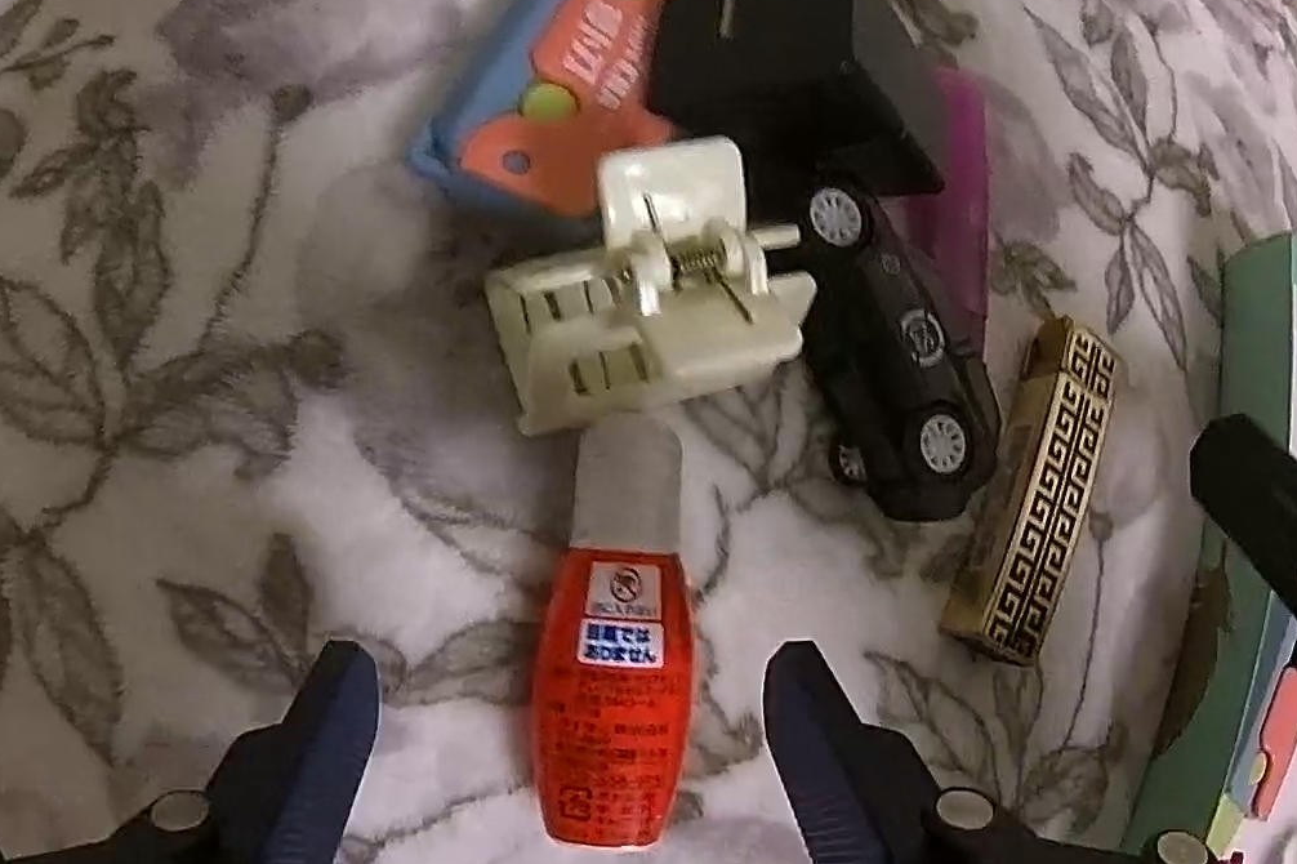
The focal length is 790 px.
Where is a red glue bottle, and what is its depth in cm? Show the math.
Location: (616, 676)
Edge pixels: (589, 845), (655, 419)
Apparent size = √((655 - 589)² + (845 - 419)²) = 431 px
True size ≈ 7.5 cm
Depth = focal length × true size / apparent size = 790 × 7.5 / 431 = 13.7 cm
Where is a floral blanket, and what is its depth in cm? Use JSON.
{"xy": [14, 339], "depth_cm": 13.1}
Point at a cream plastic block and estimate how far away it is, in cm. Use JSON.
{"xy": [659, 316], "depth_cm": 11.0}
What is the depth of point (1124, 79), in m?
0.19
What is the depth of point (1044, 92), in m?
0.18
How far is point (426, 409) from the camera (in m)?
0.14
